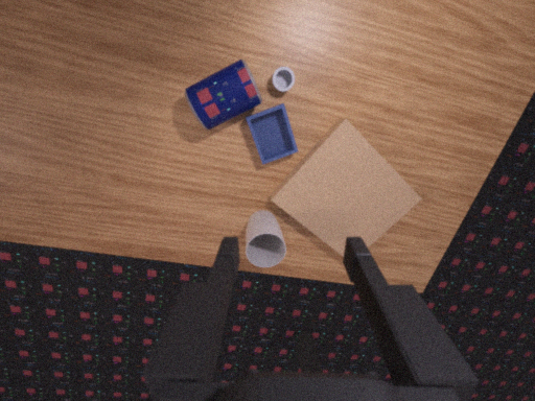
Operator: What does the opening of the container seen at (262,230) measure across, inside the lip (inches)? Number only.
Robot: 2.8
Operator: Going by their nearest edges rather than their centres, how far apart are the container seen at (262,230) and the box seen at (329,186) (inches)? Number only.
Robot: 1.1
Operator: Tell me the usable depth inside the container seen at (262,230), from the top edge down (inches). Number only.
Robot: 4.3
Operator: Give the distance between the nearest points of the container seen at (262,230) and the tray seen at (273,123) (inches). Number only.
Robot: 4.2
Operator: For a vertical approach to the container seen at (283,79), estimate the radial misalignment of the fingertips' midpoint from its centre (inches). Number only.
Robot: 5.2
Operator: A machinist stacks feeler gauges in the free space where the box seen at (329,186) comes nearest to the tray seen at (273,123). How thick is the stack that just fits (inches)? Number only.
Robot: 1.0
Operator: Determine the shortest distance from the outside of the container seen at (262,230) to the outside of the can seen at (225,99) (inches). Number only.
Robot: 7.5
